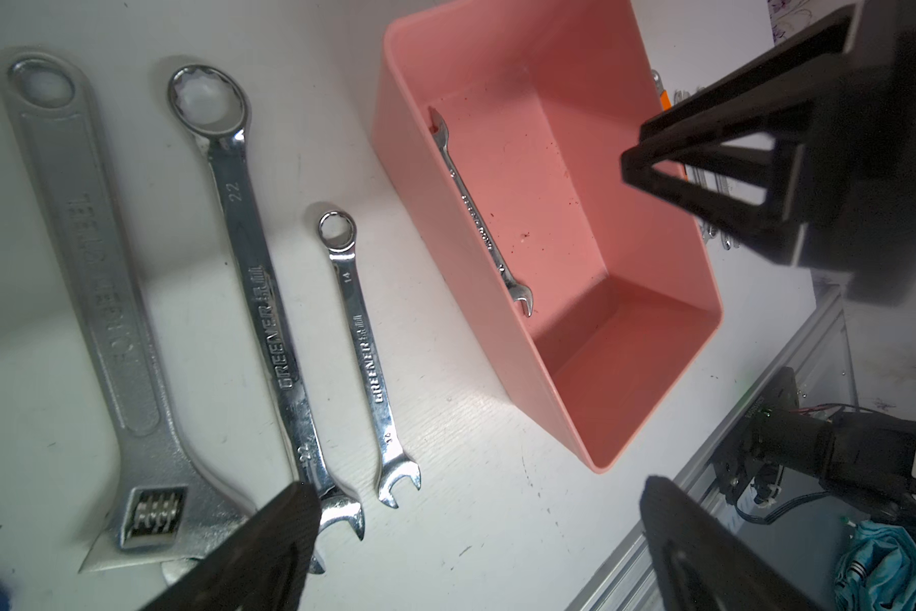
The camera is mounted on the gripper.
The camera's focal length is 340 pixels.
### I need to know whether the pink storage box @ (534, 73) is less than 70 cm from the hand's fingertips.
yes

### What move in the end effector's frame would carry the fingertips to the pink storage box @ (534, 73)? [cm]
It's 3.9 cm right, 11.6 cm up and 24.0 cm forward in the gripper's frame.

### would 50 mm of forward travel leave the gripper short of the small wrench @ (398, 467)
yes

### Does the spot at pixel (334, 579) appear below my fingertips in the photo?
Yes.

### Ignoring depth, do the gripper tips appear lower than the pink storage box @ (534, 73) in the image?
Yes.

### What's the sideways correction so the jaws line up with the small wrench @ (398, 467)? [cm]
Just about 5.4 cm left.

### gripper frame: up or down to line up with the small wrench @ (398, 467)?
In gripper coordinates, pointing straight at the small wrench @ (398, 467) requires the gripper to move down.

